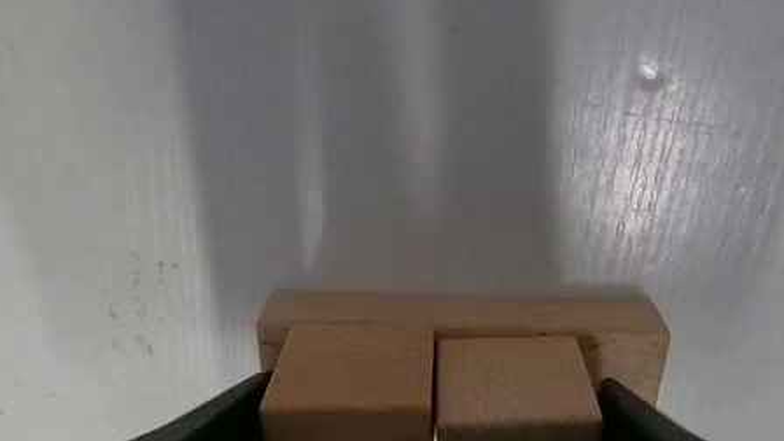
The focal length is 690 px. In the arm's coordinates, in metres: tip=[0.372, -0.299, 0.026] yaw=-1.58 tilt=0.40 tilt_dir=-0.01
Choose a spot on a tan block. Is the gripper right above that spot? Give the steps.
Tan block: at (347, 399)
Where the gripper would land: (432, 388)
Error right in the picture: about -0.014 m
Error up in the picture: about 0.014 m
Picture right, in the arm's axes = (cos(yaw), sin(yaw)) = (cos(-1.58), sin(-1.58)) = (-0.009, -1.000)
Picture up, in the arm's axes = (-sin(yaw), cos(yaw)) = (1.000, -0.009)
Move = error right * picture right + error up * picture up = -0.014 * (-0.009, -1.000) + 0.014 * (1.000, -0.009) = (0.014, 0.014) m
Goal = tip + move = (0.372, -0.299) + (0.014, 0.014) = (0.386, -0.285) m
Length of the move = sqrt(0.014^2 + 0.014^2) = 0.01980 m
Lined up (within 0.02 m)? 0.01980 < 0.02, so yes
